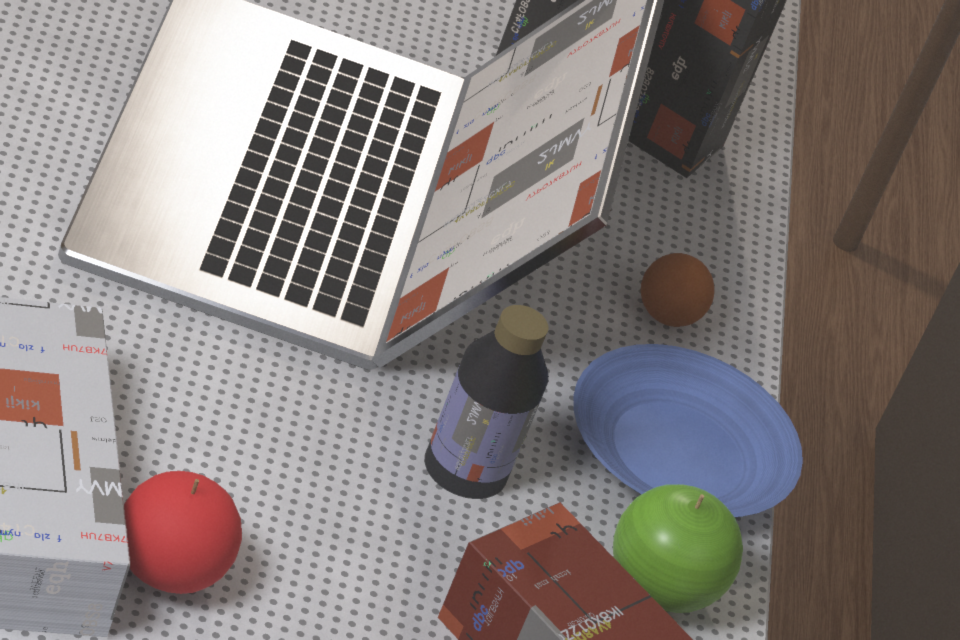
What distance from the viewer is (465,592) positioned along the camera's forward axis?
209.5 cm

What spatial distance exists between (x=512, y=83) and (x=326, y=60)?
13.8cm

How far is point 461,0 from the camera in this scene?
2586mm

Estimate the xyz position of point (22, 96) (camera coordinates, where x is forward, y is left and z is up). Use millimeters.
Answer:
(2365, 303, 148)

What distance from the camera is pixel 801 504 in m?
3.48

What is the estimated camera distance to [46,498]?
2.01 meters

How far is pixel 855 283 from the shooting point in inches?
148.03

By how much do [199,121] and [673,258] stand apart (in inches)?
12.94

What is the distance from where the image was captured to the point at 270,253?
2.30 metres

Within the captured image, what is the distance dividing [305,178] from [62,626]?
0.45 meters

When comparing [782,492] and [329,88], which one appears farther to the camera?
[329,88]

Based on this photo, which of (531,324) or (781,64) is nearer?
(531,324)

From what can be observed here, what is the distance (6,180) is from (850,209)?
5.335 feet

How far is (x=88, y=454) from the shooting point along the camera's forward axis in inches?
80.68

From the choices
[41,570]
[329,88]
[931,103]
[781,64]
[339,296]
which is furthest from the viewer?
[931,103]

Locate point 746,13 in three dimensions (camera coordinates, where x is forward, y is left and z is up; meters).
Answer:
(2.415, -0.180, 0.207)

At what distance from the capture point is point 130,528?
80.41 inches
